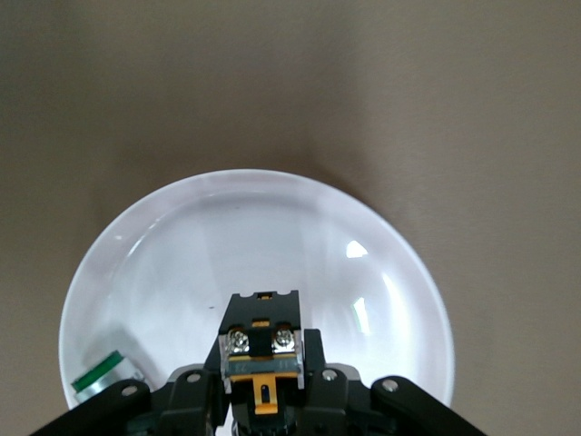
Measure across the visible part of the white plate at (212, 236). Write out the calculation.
Real size ~ 16.8 cm
Edges: (70, 288), (434, 287)
Size in pixels = sqrt((434 - 70)**2 + (288 - 287)**2) = 364 px
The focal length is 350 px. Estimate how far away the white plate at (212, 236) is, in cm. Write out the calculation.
Distance from the camera = focal length * real size / size in pixels = 350 * 16.8 / 364 = 16.2 cm
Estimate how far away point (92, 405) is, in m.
0.101
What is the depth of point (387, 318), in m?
0.172
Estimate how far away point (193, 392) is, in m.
0.108
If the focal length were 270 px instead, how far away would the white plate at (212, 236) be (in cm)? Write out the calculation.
Distance from the camera = focal length * real size / size in pixels = 270 * 16.8 / 364 = 12.5 cm
